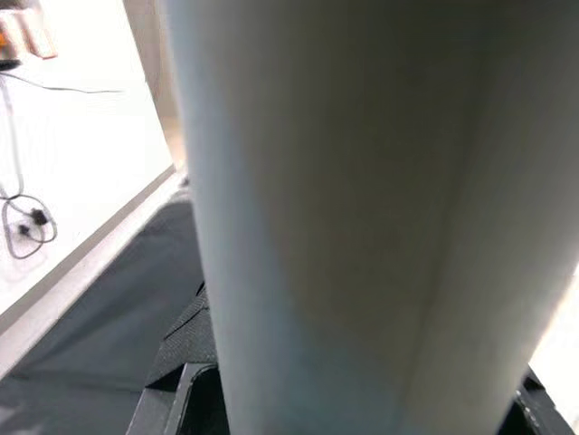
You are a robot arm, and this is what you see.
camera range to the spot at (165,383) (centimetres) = 6.5
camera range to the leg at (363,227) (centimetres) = 4.6
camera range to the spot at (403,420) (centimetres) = 6.0
